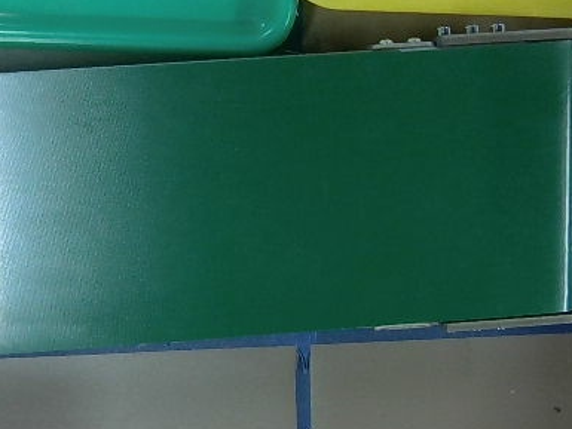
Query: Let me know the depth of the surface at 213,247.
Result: 37.3 cm.
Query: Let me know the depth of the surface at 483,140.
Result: 36.4 cm.
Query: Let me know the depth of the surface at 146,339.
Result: 38.0 cm.
